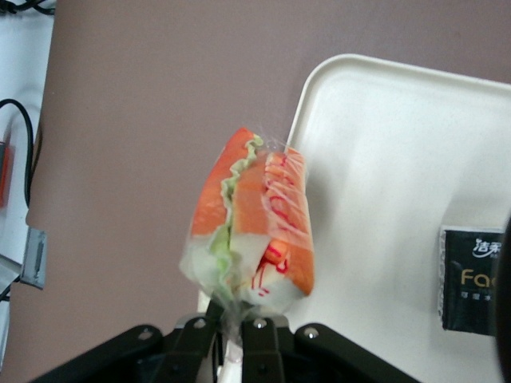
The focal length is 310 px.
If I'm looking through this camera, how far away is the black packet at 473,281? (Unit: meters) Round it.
0.20 m
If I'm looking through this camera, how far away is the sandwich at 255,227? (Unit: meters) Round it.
0.13 m
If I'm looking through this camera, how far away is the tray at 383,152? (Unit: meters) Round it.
0.24 m
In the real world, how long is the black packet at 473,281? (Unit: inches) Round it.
3 in
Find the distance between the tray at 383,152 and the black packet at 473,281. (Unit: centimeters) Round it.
11 cm
